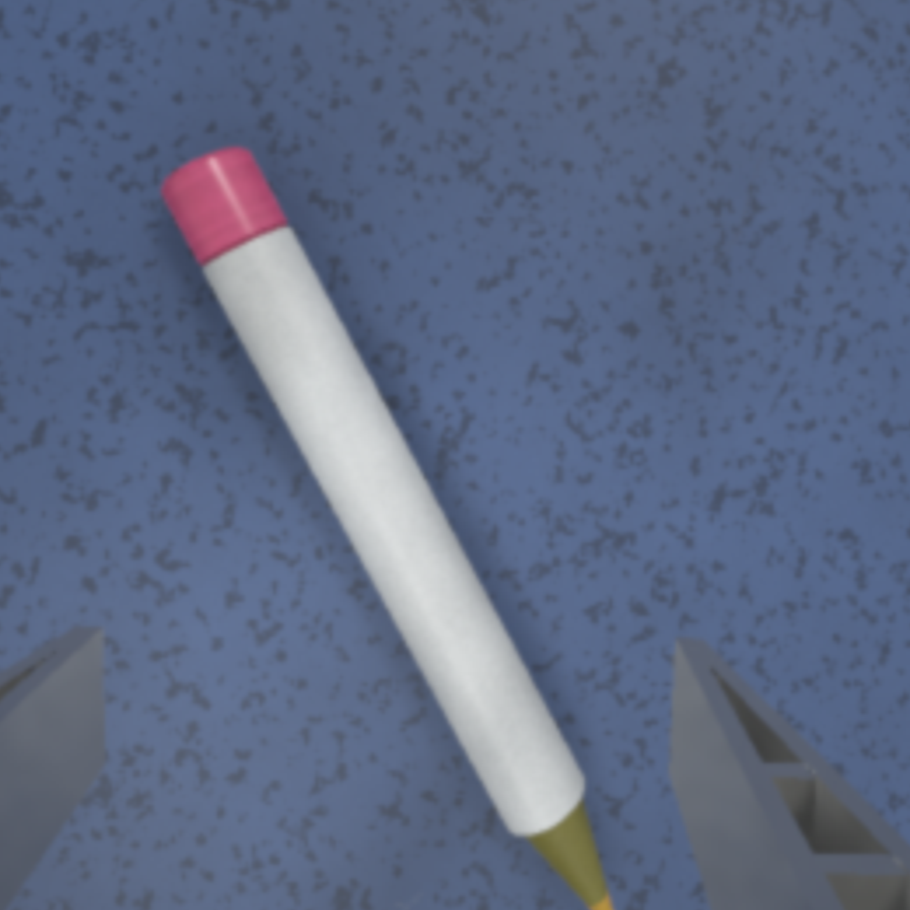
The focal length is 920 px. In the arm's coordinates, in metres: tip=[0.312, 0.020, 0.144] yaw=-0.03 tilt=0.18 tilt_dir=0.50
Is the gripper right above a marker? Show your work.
Marker: pixel (386, 509)
Where the gripper would land: (376, 586)
Gap right in the image ≈ 0.002 m
Gap up in the image ≈ 0.013 m
Image right, in the arm's axes = (cos(yaw), sin(yaw)) = (cos(-0.03), sin(-0.03)) = (1.000, -0.030)
Image up, in the arm's axes = (-sin(yaw), cos(yaw)) = (0.030, 1.000)
Move = gap right × image right + gap up × image up = 0.002 × (1.000, -0.030) + 0.013 × (0.030, 1.000) = (0.002, 0.013) m
Goal = tip + move = (0.312, 0.020) + (0.002, 0.013) = (0.314, 0.033) m
Distance to move = √(0.002² + 0.013²) = 0.013 m
Lined up (within 0.02 m)? 0.013 < 0.02, so yes
